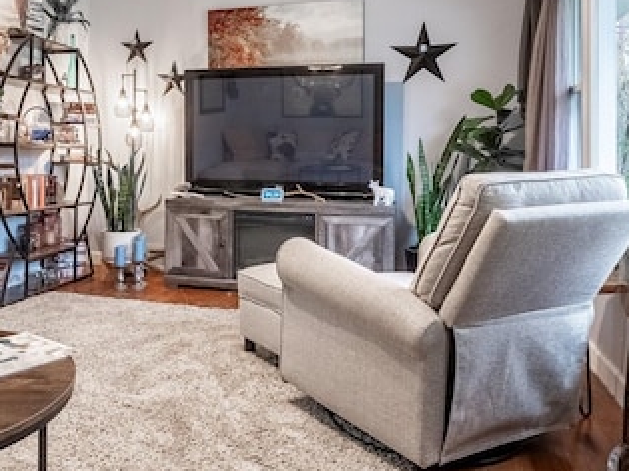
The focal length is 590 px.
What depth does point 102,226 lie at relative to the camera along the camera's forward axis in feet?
16.2

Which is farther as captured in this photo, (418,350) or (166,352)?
(166,352)

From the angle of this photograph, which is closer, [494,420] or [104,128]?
[494,420]

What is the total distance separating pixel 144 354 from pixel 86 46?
3064mm

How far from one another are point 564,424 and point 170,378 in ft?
4.73

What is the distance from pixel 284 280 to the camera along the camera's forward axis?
2311 mm

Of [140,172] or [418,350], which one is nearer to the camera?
[418,350]

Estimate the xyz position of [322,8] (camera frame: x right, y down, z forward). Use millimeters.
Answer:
(50, -1739, 4463)

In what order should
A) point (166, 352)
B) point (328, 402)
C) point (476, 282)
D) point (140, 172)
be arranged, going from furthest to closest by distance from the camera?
point (140, 172), point (166, 352), point (328, 402), point (476, 282)

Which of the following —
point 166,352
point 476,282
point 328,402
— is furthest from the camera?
point 166,352

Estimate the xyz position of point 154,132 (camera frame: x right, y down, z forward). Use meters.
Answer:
(-1.34, -0.86, 4.76)

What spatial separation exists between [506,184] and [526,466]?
0.96 meters

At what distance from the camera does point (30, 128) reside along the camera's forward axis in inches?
145

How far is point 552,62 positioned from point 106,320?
2805 millimetres

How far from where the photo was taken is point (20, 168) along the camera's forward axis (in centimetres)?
386

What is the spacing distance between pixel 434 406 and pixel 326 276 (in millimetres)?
505

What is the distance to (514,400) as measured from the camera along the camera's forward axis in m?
2.08

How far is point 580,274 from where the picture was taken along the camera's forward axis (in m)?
2.00

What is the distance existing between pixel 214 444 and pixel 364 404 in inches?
20.0

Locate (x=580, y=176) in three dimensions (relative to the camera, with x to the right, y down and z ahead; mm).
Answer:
(751, -185, 1899)

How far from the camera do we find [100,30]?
4738mm

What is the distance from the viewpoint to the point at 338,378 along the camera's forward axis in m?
2.16

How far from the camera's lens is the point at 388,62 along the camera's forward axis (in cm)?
449
